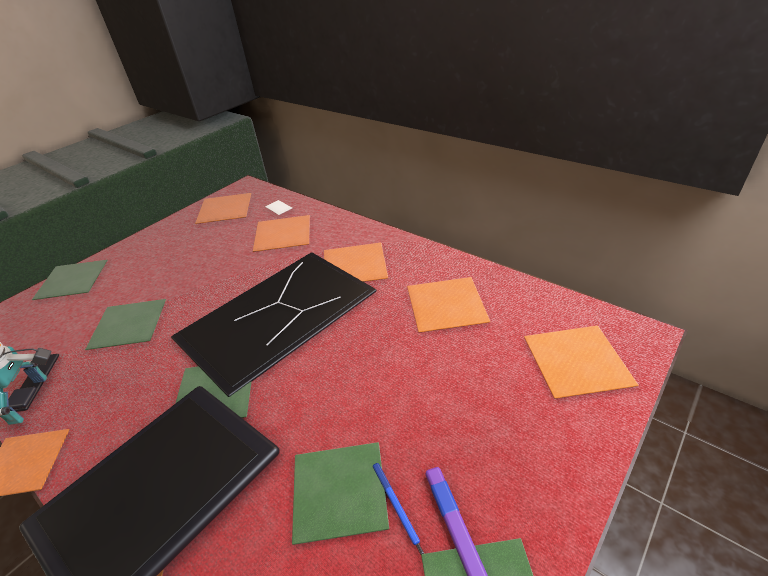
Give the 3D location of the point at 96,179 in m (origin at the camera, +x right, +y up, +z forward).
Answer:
(-1.171, 0.442, 1.859)

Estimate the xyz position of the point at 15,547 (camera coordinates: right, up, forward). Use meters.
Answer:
(-1.184, -0.834, 1.467)

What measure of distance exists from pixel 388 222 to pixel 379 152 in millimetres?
371

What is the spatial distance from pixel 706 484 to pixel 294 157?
228.9 cm

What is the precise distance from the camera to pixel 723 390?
167.8 centimetres

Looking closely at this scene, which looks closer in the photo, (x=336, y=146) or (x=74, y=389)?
(x=74, y=389)

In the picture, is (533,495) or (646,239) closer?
(533,495)

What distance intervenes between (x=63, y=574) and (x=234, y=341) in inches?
19.77

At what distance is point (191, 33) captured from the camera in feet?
6.379

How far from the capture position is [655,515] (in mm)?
1384

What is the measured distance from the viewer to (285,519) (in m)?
0.752

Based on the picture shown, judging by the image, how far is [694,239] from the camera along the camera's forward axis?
4.763ft

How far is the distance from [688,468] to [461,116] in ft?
4.601

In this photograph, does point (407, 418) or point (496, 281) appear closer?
point (407, 418)

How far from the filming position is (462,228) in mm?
2037

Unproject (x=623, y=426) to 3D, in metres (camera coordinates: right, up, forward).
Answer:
(0.436, -0.252, 0.830)

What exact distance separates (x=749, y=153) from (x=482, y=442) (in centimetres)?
103.8

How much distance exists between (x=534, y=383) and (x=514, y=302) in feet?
0.797

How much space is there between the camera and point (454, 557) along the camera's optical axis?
2.244 feet

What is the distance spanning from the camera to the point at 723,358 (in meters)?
1.610

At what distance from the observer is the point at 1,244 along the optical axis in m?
1.663

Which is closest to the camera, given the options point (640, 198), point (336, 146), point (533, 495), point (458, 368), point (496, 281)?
point (533, 495)

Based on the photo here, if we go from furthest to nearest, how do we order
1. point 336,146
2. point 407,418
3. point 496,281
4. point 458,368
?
1. point 336,146
2. point 496,281
3. point 458,368
4. point 407,418
